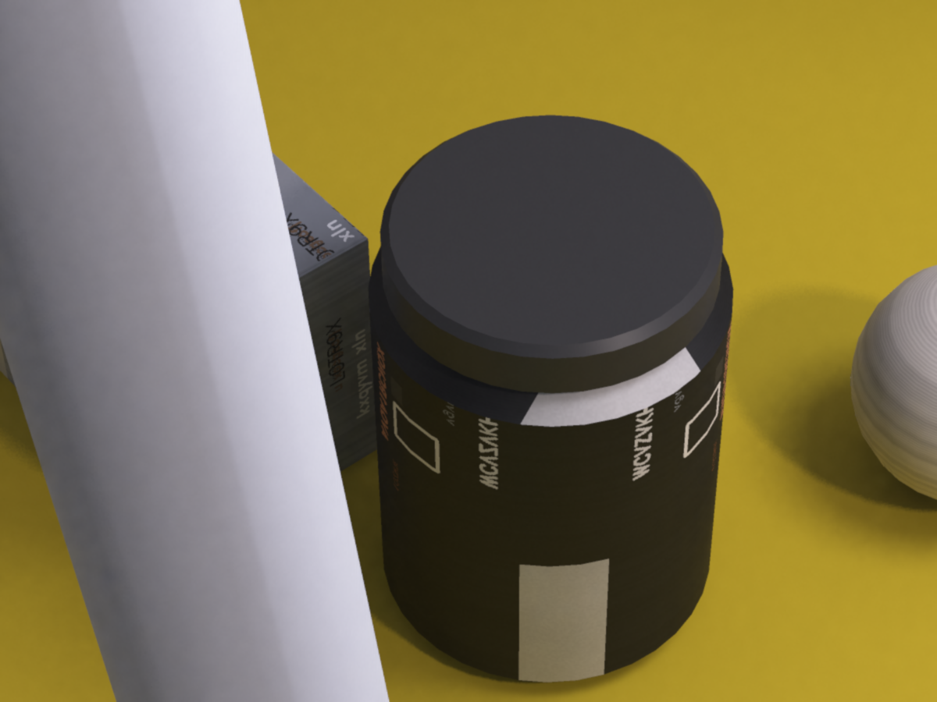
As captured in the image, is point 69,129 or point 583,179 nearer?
point 69,129

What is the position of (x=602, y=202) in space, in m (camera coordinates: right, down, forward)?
(0.029, -0.033, 0.593)

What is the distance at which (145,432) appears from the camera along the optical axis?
0.345m

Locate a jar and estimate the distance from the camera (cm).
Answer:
[549, 394], 57.5 cm

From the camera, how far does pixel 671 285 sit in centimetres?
57.6

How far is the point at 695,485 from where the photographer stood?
2.024 ft

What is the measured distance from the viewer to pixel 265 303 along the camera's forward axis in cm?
34.3

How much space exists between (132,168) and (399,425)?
0.950ft

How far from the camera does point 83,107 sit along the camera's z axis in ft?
1.018

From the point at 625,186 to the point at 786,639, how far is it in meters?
0.132

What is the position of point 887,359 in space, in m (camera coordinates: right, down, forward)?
(0.102, 0.002, 0.656)

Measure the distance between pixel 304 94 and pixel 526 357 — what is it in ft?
0.822

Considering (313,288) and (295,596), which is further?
(313,288)

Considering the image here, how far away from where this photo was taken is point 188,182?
1.060 ft

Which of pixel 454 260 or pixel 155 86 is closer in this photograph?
pixel 155 86

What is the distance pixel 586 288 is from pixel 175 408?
241 millimetres

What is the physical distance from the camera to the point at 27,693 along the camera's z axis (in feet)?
2.137

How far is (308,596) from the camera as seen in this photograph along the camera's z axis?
1.234 ft
